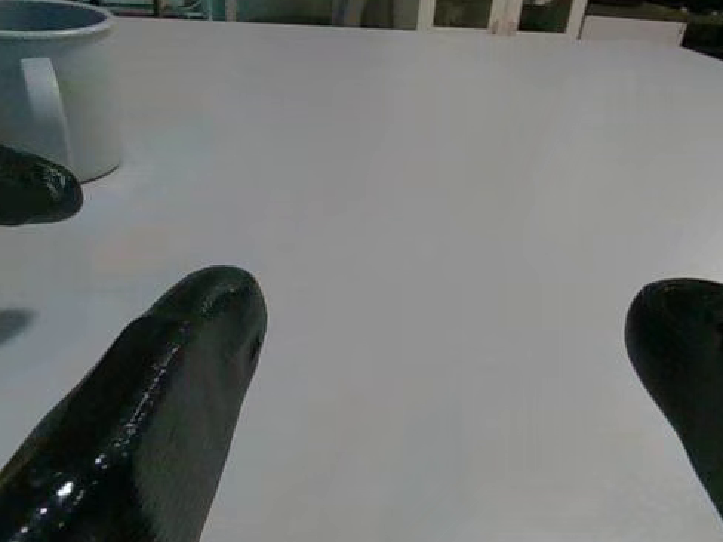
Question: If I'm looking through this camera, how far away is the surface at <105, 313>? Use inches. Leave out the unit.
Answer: 9.3

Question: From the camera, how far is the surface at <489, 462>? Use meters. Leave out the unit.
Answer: 0.186

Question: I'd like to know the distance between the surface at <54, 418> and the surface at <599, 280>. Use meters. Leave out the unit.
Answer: 0.265

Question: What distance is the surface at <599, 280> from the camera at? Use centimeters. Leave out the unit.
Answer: 28.4

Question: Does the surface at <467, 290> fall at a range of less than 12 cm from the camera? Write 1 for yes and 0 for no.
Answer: 0

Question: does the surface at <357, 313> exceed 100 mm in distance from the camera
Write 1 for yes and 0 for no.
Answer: 1

